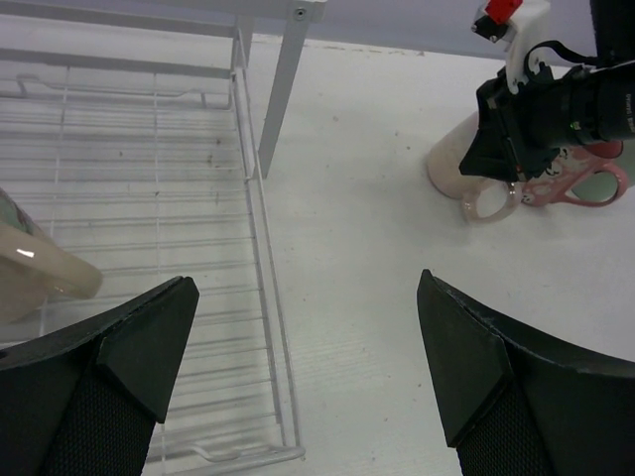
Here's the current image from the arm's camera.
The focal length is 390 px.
end effector lateral offset to the cream mug seen at 23,277: Left by 200 millimetres
the cream mug seen at 23,277 axial distance ahead of gripper: 79 millimetres
